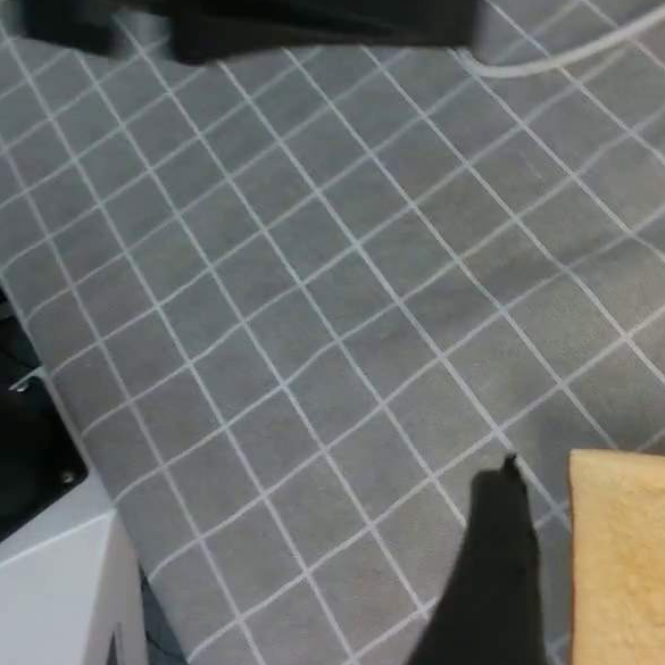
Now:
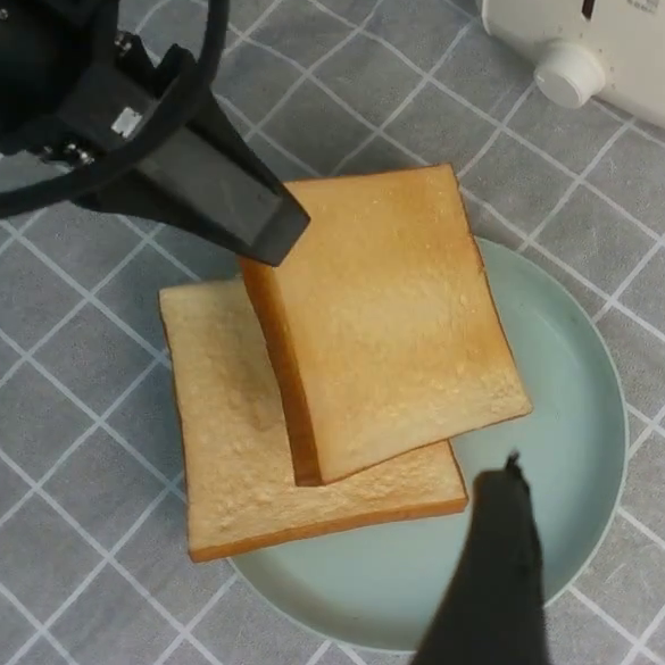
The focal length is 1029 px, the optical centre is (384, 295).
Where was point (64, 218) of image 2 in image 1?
[486, 349]
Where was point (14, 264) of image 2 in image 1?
[434, 384]
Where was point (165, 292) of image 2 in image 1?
[576, 453]
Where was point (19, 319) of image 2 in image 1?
[432, 440]
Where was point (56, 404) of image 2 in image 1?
[452, 530]
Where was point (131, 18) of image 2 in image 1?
[575, 155]
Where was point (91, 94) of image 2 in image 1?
moved
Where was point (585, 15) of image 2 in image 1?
out of view
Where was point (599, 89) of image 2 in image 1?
out of view
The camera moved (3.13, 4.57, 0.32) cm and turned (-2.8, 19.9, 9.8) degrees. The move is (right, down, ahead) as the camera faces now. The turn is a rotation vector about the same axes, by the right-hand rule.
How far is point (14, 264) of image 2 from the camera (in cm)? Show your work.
Match in image 1: (434, 384)
Lens distortion: small
With the camera's turn undone = (434, 384) rotated by (2.8, -19.9, -9.8) degrees = (80, 357)
Parallax in y = 357 − 264 = 93 px
Pixels from centre = 357 − 295 = 62 px
Depth = (focal length × move down − pixels from centre × move ahead) ÷ parallax = (1029 × 4.57 − 62 × 0.32) ÷ 93 = (4702.53 − 19.84) ÷ 93 = 4682.69 ÷ 93 = 50.4 cm
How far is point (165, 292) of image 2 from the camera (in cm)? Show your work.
Match in image 1: (576, 453)
Lens distortion: small
With the camera's turn undone = (576, 453) rotated by (2.8, -19.9, -9.8) degrees = (236, 397)
Parallax in y = 397 − 292 = 105 px
Pixels from centre = 397 − 295 = 102 px
Depth = (focal length × move down − pixels from centre × move ahead) ÷ parallax = (1029 × 4.57 − 102 × 0.32) ÷ 105 = (4702.53 − 32.64) ÷ 105 = 4669.89 ÷ 105 = 44.5 cm
